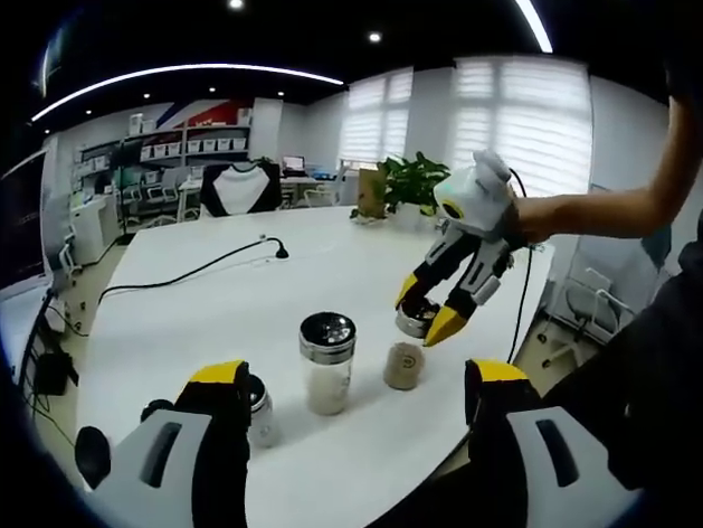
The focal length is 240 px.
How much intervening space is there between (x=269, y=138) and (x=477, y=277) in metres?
5.247

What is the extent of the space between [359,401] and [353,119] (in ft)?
13.989

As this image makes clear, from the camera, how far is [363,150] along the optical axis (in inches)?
138.57

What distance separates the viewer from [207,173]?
1049 mm

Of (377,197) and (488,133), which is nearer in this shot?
(377,197)

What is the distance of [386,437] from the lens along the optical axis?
211mm

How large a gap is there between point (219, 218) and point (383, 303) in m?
0.900

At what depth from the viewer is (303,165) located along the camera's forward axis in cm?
327.0

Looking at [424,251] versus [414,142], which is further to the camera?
[414,142]

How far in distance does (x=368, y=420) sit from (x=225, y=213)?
1191mm

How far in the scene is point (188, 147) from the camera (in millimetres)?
3353

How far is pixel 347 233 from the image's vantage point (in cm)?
91.9

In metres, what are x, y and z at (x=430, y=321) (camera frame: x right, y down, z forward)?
(0.082, 0.060, 0.228)

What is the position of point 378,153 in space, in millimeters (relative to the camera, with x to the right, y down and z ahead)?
(397, -1667, 3275)

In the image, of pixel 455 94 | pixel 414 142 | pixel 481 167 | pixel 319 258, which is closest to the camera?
pixel 481 167

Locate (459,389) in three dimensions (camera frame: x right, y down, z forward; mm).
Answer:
(153, 181, 275)

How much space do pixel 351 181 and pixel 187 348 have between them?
280.9 centimetres

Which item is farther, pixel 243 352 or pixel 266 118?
pixel 266 118

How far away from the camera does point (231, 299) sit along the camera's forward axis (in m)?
0.429

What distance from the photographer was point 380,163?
1.033m

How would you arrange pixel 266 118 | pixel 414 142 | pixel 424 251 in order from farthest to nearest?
1. pixel 266 118
2. pixel 414 142
3. pixel 424 251

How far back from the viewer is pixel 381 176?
105.7 centimetres

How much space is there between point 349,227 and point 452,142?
2.143m
